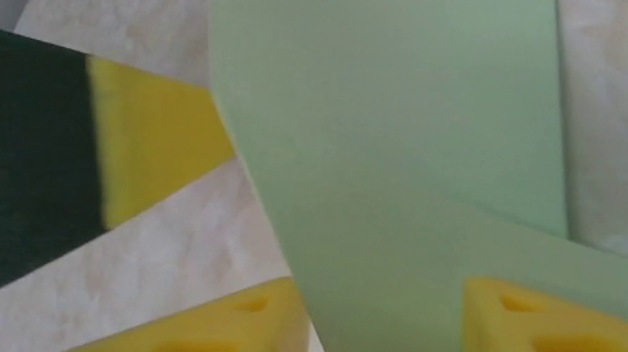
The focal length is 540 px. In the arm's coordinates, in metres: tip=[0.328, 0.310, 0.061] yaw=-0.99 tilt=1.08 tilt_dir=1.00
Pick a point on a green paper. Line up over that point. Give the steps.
Green paper: pixel (452, 180)
Where the gripper would land: (514, 324)
Error right in the image: about -0.006 m
Error up in the image: about 0.034 m
Image right, in the arm's axes = (cos(yaw), sin(yaw)) = (cos(-0.99), sin(-0.99)) = (0.549, -0.836)
Image up, in the arm's axes = (-sin(yaw), cos(yaw)) = (0.836, 0.549)
Move = error right * image right + error up * image up = -0.006 * (0.549, -0.836) + 0.034 * (0.836, 0.549) = (0.025, 0.024) m
Target = tip + move = (0.328, 0.310) + (0.025, 0.024) = (0.353, 0.334) m
Distance to move = sqrt(0.025^2 + 0.024^2) = 0.035 m
Lined up already (within 0.02 m)? 0.035 >= 0.02, so no
